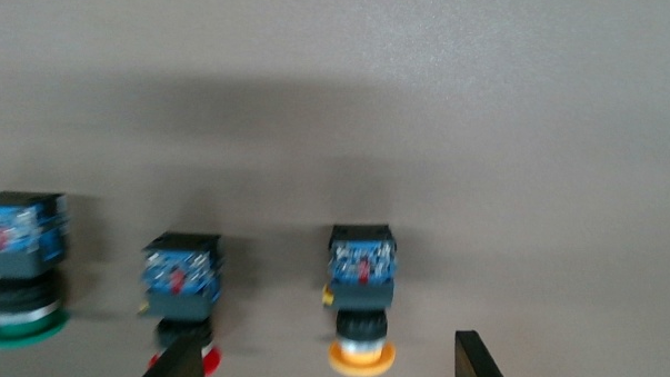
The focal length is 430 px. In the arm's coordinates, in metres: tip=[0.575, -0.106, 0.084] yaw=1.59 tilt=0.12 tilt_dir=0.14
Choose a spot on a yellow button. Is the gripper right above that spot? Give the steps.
Yellow button: pixel (363, 298)
Going straight down, the gripper lands at: (333, 264)
Offset right in the image ≈ 0.016 m
Offset up in the image ≈ -0.019 m
Image right, in the arm's axes = (cos(yaw), sin(yaw)) = (cos(1.59), sin(1.59)) = (-0.019, 1.000)
Image up, in the arm's axes = (-sin(yaw), cos(yaw)) = (-1.000, -0.019)
Move = offset right × image right + offset up × image up = 0.016 × (-0.019, 1.000) + (-0.019) × (-1.000, -0.019) = (0.019, 0.016) m
Goal = tip + move = (0.575, -0.106) + (0.019, 0.016) = (0.594, -0.090) m
Length of the move = √(0.019² + 0.016²) = 0.025 m
Lined up (within 0.02 m)? 0.025 ≥ 0.02, so no
